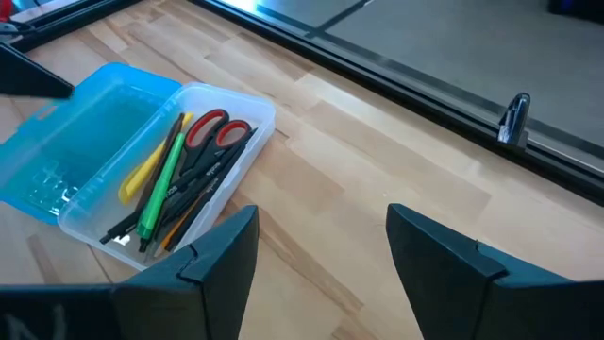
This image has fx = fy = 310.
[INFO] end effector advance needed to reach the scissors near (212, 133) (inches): 10.2
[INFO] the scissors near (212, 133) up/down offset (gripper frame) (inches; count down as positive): 1.3
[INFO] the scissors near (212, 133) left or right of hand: left
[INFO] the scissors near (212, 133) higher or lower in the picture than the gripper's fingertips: higher
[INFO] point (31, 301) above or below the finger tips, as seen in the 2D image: below
